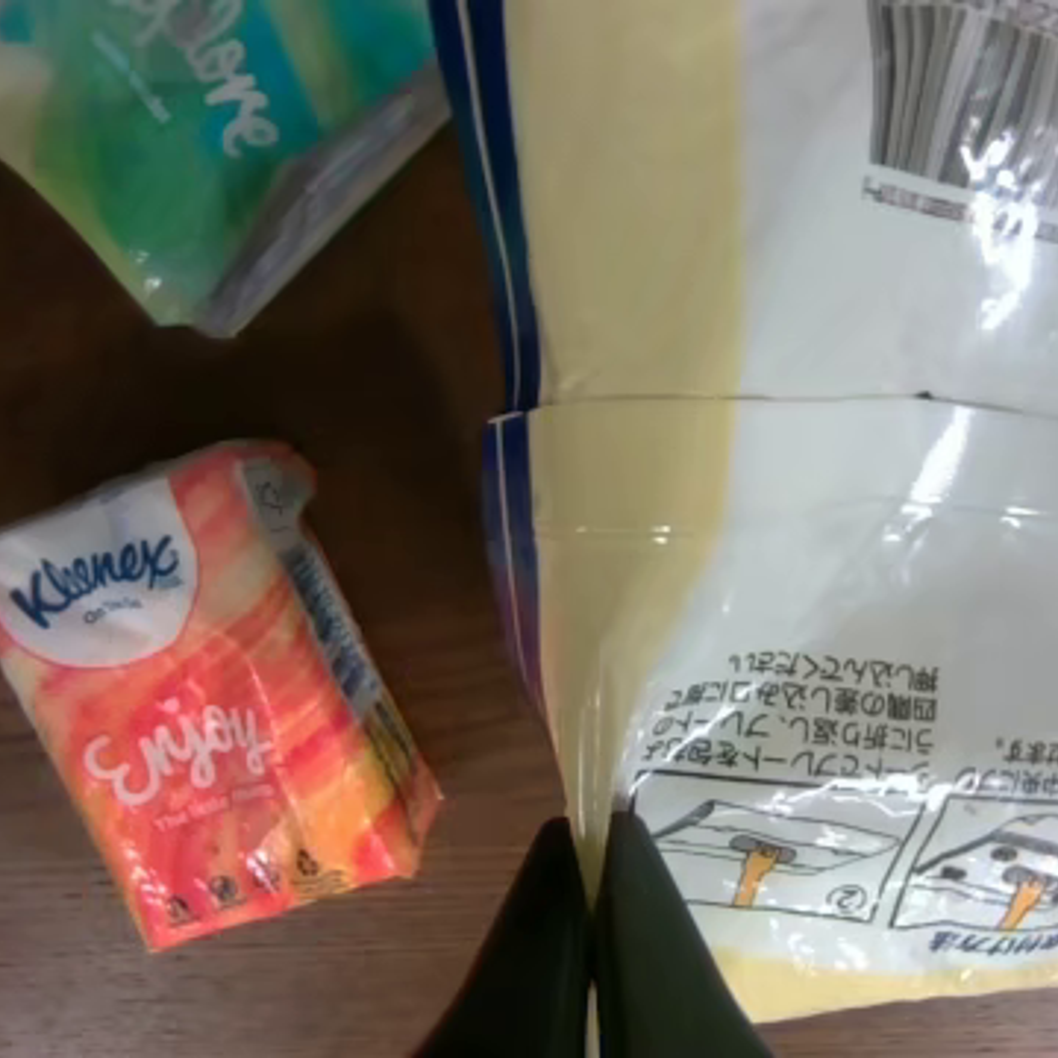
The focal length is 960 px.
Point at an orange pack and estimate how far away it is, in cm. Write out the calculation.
Position in the image: (160, 603)
Opposite edges: (113, 483), (284, 908)
Size in pixels = sqrt((284 - 113)**2 + (908 - 483)**2) = 458 px
Actual size ~ 7.2 cm
Depth = focal length * actual size / size in pixels = 960 * 7.2 / 458 = 15.1 cm
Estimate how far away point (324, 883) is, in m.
0.151
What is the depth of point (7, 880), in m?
0.185
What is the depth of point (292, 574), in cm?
14.3
